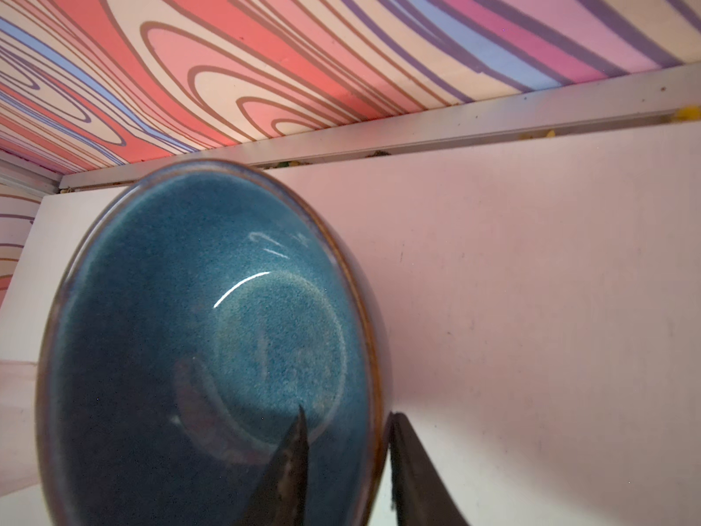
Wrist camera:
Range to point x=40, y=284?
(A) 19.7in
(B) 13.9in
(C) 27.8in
B
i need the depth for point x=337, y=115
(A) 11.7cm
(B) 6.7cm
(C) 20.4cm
C
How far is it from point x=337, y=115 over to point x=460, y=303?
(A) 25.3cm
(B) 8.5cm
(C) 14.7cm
C
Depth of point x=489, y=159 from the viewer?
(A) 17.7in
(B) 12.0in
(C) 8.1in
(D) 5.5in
D
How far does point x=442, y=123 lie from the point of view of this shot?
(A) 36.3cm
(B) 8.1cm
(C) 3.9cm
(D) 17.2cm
D
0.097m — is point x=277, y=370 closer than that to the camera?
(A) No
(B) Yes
A
